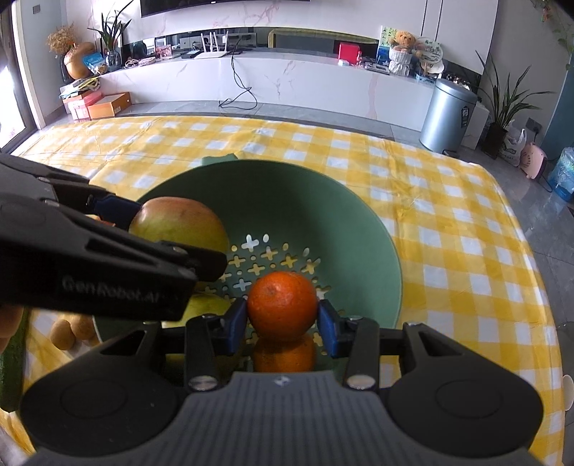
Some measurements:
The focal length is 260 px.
(1) Which sits closer to the camera, point (481, 137) or point (382, 174), in this frame? Format: JSON
Solution: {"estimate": "point (382, 174)"}
(2) Is point (266, 163) nearer than 30 cm to the camera or not? Format: JSON
Solution: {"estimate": true}
(3) How far off is point (360, 309) from whoever took this picture, in centimetres? Format: JSON
Solution: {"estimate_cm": 18.1}
